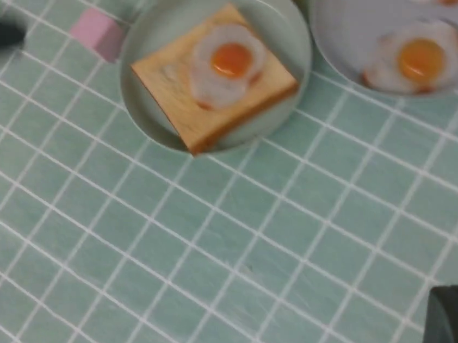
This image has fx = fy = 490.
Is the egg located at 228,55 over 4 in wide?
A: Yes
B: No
B

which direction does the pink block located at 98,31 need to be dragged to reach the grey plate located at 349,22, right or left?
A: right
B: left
A

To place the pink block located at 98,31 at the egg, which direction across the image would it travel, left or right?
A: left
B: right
B

